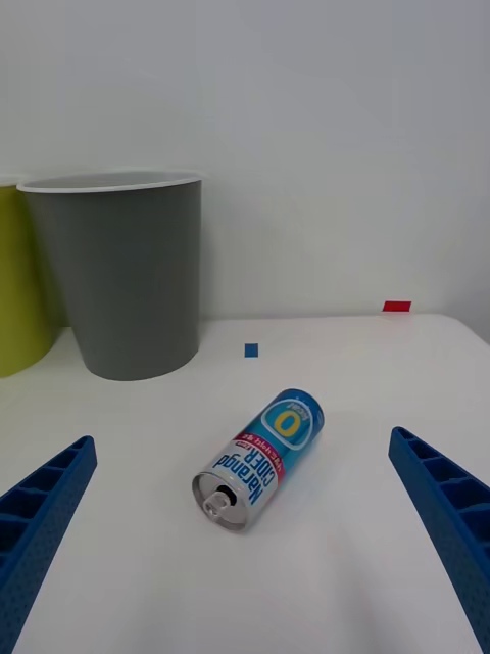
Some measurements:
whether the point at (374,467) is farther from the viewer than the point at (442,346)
no
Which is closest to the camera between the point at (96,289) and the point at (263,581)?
the point at (263,581)
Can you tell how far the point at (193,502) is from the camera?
32.9 centimetres
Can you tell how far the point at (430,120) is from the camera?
53.0 centimetres
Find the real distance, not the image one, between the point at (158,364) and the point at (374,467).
27.3 centimetres
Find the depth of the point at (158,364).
49.8 centimetres
